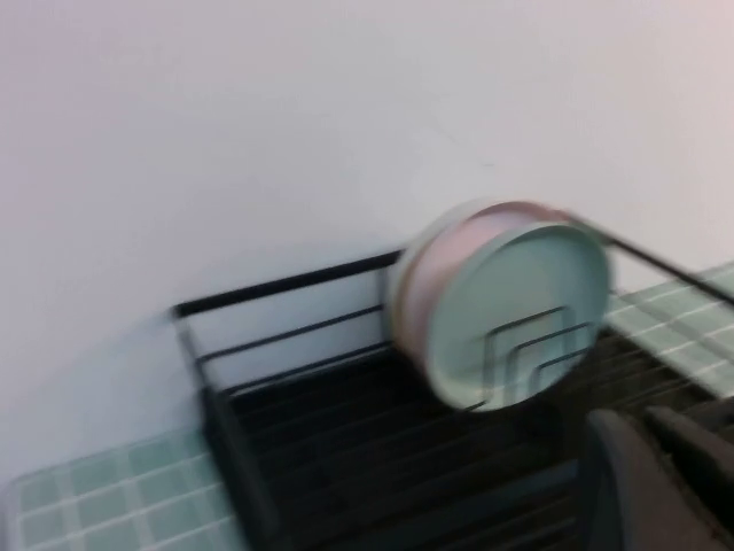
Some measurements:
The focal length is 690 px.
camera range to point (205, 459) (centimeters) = 55.2
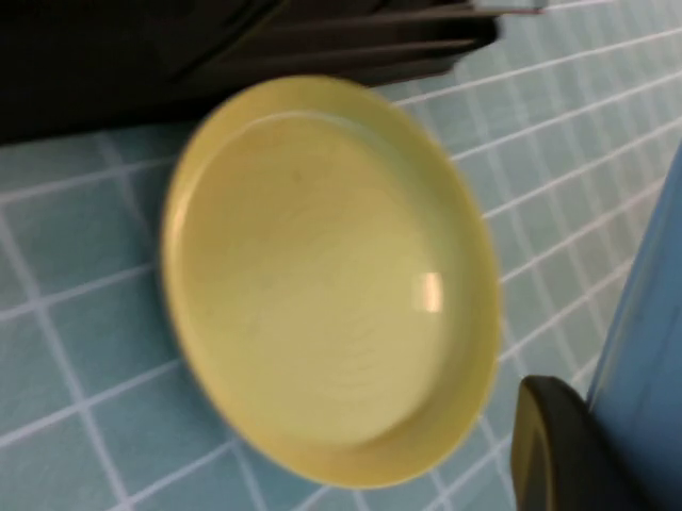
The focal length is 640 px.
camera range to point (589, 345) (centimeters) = 48.4
